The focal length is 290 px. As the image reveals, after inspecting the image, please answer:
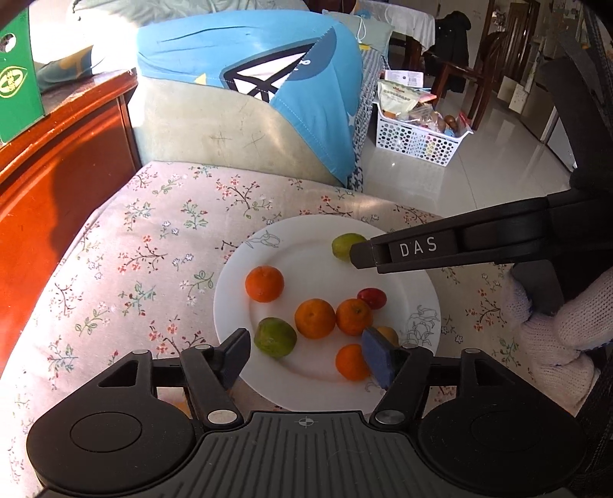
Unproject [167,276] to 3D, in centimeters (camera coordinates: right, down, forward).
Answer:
(-13.9, 1.1, 26.1)

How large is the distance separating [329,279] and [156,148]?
32.2 centimetres

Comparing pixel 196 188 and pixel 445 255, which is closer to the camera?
pixel 445 255

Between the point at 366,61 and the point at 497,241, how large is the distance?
1316 mm

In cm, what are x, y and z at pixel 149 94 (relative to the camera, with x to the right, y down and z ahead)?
(-21.4, -23.2, 29.5)

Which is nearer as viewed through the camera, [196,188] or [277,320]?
[277,320]

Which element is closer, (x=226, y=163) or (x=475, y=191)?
(x=226, y=163)

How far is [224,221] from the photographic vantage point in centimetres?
30.8

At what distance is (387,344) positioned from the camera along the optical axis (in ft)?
0.380

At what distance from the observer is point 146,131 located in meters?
0.341

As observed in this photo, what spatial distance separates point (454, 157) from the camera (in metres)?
1.191

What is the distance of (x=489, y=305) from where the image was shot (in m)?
0.269

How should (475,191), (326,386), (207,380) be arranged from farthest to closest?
(475,191) > (326,386) > (207,380)

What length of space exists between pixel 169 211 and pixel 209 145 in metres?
0.107

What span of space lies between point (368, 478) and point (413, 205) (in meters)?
1.021

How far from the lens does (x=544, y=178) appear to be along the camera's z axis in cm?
139.3

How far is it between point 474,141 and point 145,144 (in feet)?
5.935

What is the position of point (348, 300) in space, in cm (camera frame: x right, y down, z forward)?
(3.3, 2.9, 23.2)

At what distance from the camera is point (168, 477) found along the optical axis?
0.037 m

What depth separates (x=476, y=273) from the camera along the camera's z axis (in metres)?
0.297

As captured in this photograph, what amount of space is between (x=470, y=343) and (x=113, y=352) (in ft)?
1.103

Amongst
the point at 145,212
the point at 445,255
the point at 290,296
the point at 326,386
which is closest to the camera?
the point at 445,255

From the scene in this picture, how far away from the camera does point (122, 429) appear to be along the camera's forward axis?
0.046 meters
